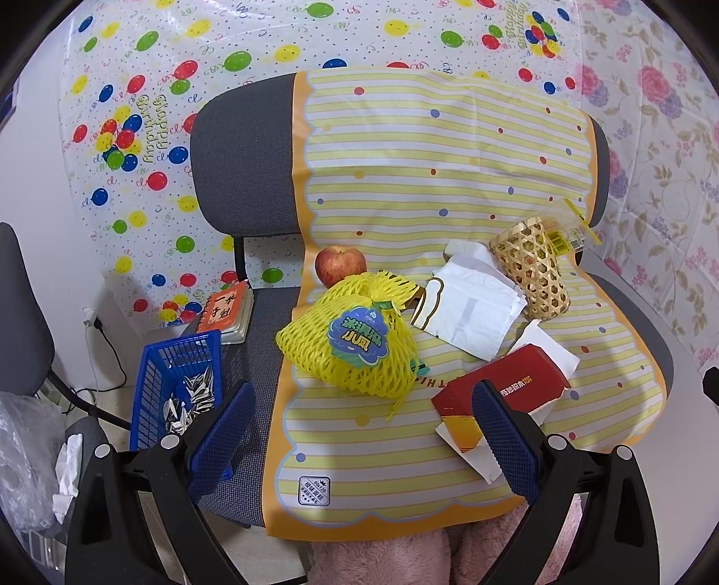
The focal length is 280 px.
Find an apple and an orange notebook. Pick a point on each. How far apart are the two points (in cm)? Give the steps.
Apple: pixel (340, 265), depth ≈ 40.2 cm
Orange notebook: pixel (224, 310), depth ≈ 36.7 cm
Offset in the image plane ≈ 17.9 cm
Depth offset = 40.2 - 36.7 = 3.5 cm
Straight-line distance = sqrt(offset in the image plane^2 + depth offset^2) = sqrt(17.9^2 + 3.5^2) = 18.2 cm
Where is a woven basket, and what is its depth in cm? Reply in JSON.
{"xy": [533, 265], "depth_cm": 30.9}
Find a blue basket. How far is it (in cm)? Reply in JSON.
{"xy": [180, 378], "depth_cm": 28.6}
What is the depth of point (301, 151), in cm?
36.2
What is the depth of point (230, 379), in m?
0.306
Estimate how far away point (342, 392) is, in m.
0.290
